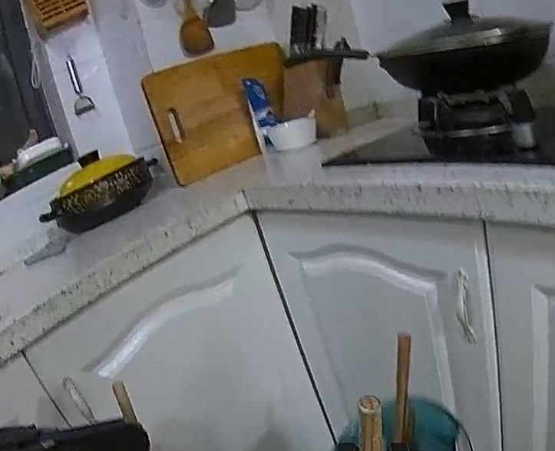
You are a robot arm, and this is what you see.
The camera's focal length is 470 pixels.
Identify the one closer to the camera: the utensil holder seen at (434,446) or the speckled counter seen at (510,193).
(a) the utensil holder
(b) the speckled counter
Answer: a
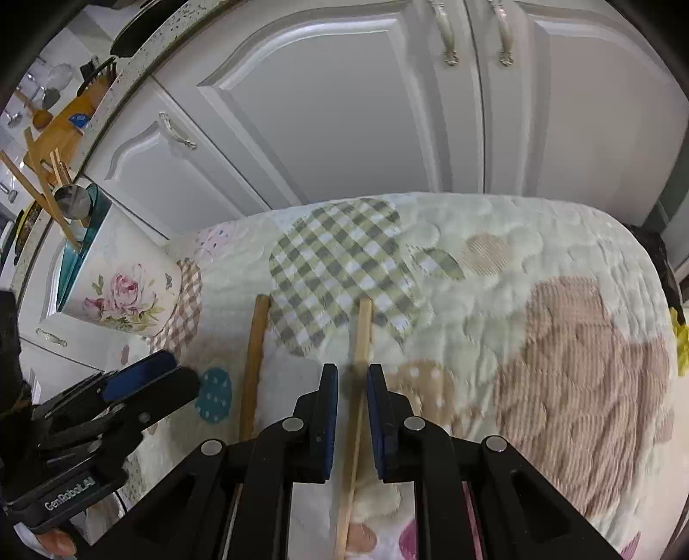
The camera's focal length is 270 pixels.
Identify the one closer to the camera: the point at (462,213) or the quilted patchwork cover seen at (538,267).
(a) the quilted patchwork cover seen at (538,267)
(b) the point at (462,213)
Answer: a
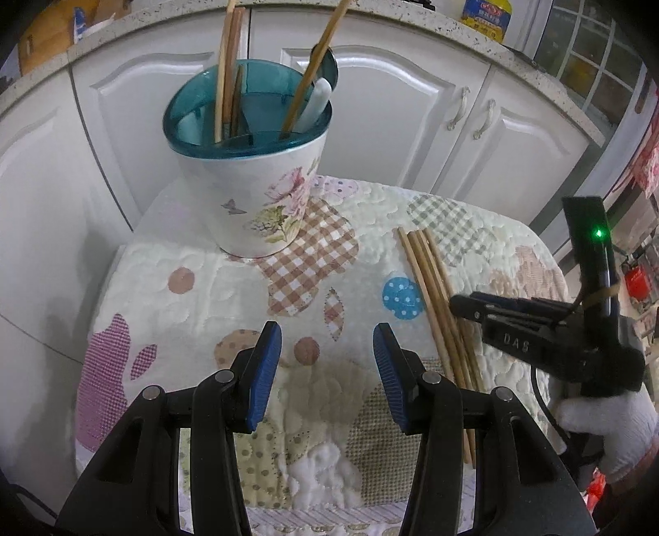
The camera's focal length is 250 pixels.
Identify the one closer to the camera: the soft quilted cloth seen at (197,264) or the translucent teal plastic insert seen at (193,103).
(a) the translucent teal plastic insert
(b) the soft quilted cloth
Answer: a
